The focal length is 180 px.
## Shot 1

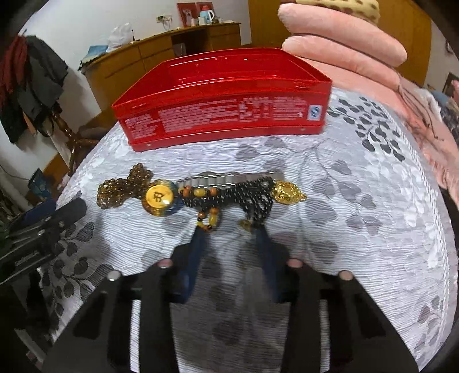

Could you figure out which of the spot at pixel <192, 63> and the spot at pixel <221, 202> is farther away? the spot at pixel <192, 63>
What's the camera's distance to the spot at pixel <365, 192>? 13.2 cm
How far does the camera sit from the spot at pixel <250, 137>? 18.9 cm
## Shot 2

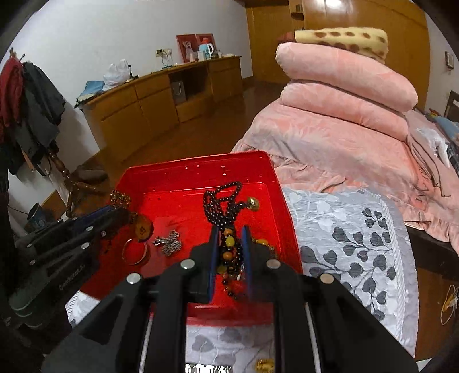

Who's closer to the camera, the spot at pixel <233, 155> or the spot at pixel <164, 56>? the spot at pixel <233, 155>
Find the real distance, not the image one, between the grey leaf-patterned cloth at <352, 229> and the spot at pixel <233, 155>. 21.9 cm
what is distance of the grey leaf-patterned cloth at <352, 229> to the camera 21.4 cm
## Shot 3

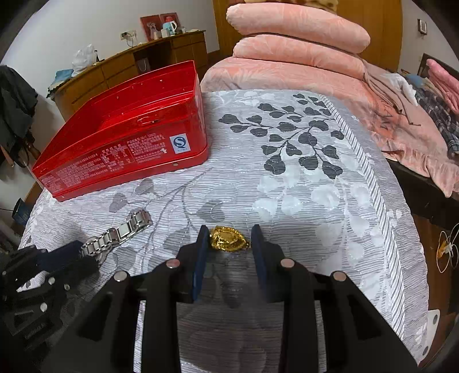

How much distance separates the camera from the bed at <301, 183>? 14.7 cm
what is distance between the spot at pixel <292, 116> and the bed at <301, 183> 11.8 cm
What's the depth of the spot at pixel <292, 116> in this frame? 21.5 cm
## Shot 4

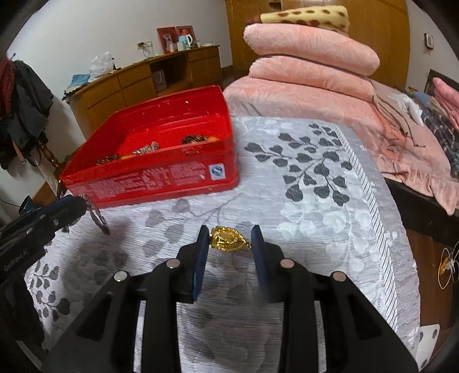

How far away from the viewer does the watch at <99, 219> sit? 14.7 cm
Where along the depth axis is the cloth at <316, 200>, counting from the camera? 18.1 cm
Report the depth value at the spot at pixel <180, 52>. 150.4 cm
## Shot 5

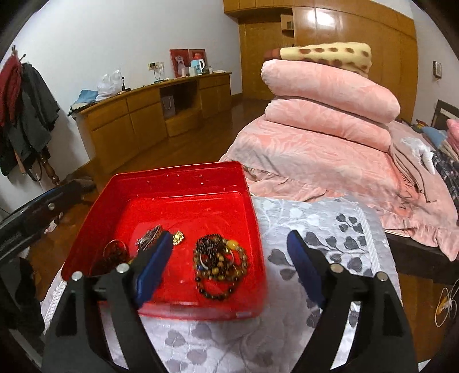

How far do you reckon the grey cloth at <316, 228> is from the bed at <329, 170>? 36.5 cm
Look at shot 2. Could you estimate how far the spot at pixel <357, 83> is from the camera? 44.6 cm
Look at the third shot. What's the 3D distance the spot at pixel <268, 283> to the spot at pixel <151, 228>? 10.5 cm
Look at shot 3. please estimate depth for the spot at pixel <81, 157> 12.8 cm
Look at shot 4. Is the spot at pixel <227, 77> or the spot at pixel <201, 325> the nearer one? the spot at pixel <201, 325>
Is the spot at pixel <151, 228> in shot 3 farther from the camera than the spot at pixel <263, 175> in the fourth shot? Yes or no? no
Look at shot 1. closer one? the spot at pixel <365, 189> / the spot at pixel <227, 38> the spot at pixel <365, 189>
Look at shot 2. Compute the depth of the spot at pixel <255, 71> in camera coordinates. 314.0 cm
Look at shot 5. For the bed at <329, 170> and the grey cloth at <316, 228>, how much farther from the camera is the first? 27.7 cm
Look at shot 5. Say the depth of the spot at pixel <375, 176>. 45.7 cm
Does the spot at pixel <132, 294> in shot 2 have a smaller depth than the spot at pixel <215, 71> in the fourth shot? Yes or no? yes
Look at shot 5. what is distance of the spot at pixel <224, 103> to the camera 240.9 cm
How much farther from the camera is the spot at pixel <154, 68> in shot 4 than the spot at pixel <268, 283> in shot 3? 138.9 cm
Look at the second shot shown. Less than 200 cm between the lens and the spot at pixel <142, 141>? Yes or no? yes
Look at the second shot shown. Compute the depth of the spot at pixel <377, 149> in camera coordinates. 45.7 cm
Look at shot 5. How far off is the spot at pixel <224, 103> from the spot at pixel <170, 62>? 102.4 cm
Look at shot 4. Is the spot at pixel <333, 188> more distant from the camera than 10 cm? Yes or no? yes
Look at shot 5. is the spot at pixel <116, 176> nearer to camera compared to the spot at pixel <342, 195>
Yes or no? yes
